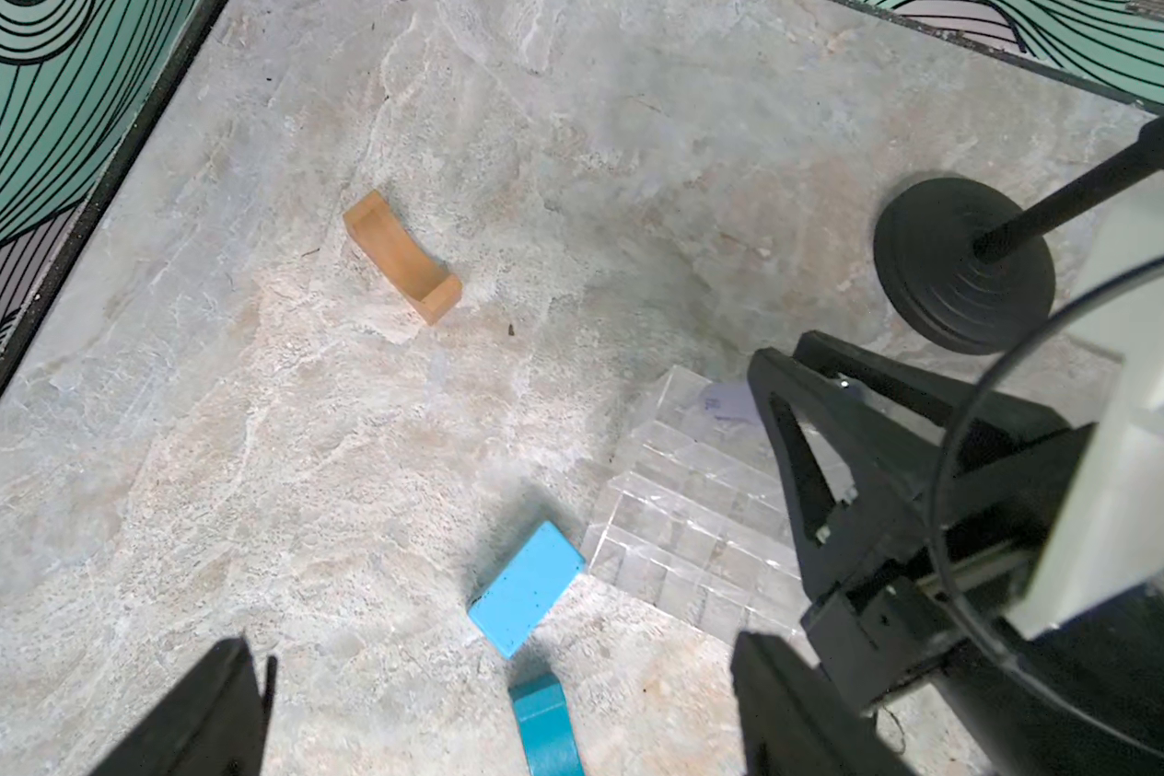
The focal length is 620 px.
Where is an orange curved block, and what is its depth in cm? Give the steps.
Pixel: (401, 257)
Edge pixels: (357, 203), (450, 309)
Apparent size = √((450 - 357)² + (309 - 203)²) = 141 px
True size ≈ 7.9 cm
Depth = focal length · true size / apparent size = 620 · 7.9 / 141 = 34.7 cm
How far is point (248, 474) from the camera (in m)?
0.332
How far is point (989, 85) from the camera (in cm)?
45.5
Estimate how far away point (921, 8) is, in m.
0.475
